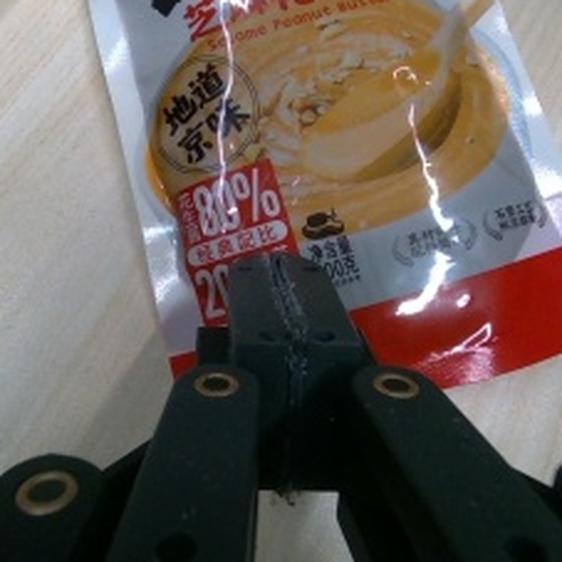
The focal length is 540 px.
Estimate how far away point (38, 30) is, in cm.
13.1
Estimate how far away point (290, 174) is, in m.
0.11
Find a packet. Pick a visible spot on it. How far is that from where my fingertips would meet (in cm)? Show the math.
Where the fingertips would meet: pixel (271, 300), depth: about 11.4 cm
Packet: pixel (335, 137), depth: about 11.4 cm
Forward = object depth - fingertip depth = 11.4 - 11.4 = 0.0 cm
Right of the fingertips: about 1.4 cm
Down from the fingertips: about -3.5 cm
Total distance = sqrt(forward^2 + right^2 + down^2) = sqrt(0.0^2 + 1.4^2 + (-3.5)^2) = 3.8 cm
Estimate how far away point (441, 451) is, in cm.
5.7
